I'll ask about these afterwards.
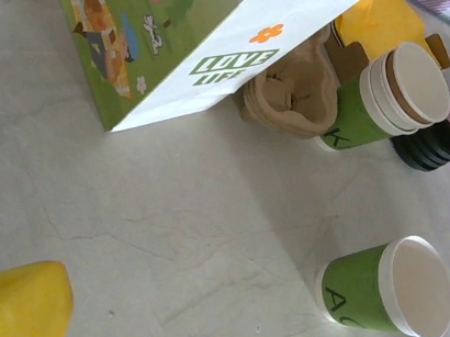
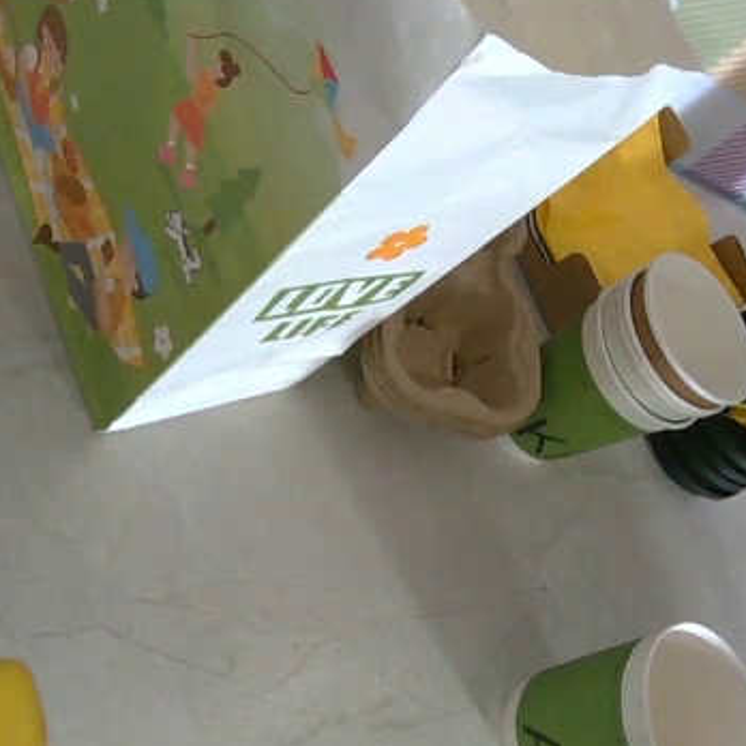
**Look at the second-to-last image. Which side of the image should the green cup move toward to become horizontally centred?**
left

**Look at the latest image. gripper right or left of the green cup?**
left

